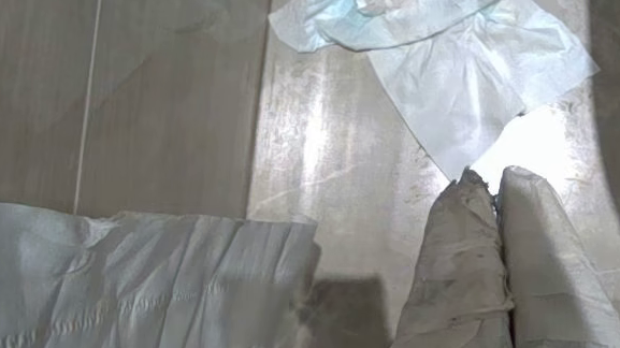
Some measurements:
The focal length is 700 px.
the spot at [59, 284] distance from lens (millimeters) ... 137
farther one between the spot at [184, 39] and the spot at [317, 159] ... spot at [317, 159]
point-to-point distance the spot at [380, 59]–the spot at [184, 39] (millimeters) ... 199
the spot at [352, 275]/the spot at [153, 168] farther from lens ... spot at [352, 275]
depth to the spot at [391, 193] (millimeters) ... 600
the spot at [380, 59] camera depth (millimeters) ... 607
